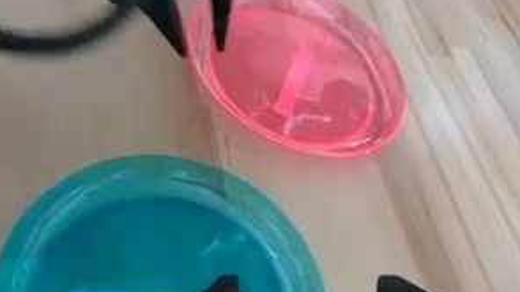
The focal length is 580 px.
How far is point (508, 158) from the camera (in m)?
0.43
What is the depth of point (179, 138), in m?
0.33
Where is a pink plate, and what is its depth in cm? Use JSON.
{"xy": [305, 73], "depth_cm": 39.5}
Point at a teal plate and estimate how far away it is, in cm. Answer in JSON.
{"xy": [151, 223], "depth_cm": 29.3}
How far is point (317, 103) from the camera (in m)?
0.38
